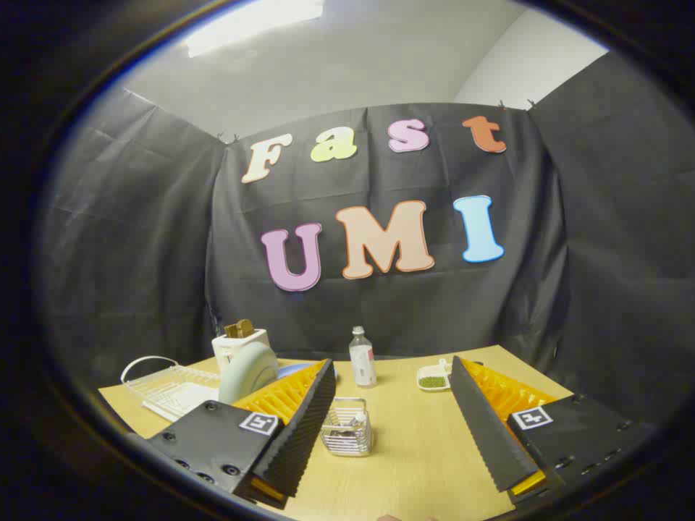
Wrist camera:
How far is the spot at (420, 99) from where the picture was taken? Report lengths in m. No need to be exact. 1.27
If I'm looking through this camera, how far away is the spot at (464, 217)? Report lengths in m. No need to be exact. 0.83
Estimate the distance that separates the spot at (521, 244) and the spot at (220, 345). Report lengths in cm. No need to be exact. 109
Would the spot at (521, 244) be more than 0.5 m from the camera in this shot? yes
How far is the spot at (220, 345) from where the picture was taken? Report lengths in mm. 576
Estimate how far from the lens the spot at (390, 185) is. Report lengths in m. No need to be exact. 0.94
